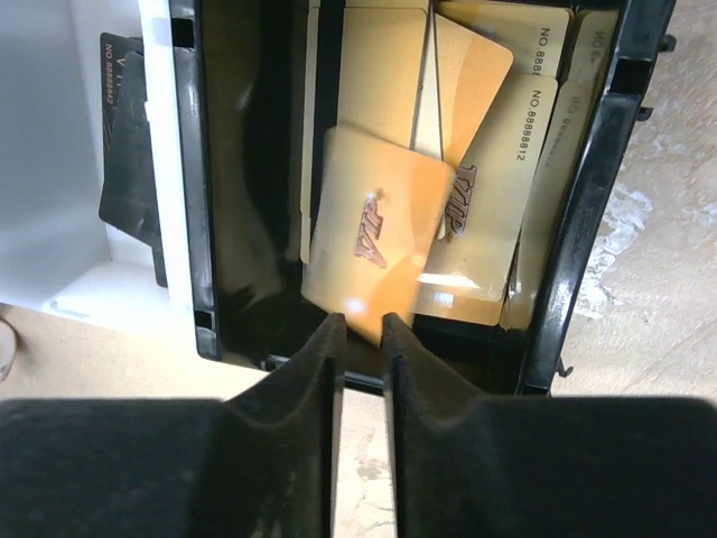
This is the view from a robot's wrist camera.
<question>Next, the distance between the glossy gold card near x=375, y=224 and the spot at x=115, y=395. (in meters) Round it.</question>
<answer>Around 0.25 m.</answer>
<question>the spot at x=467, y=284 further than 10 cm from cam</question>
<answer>Yes.</answer>
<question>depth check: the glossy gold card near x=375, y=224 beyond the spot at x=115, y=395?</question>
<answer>No.</answer>
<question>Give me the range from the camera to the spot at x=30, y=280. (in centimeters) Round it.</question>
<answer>Around 21 cm.</answer>
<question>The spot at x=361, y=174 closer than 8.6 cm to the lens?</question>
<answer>No.</answer>
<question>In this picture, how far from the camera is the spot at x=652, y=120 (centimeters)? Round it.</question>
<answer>Around 16 cm.</answer>
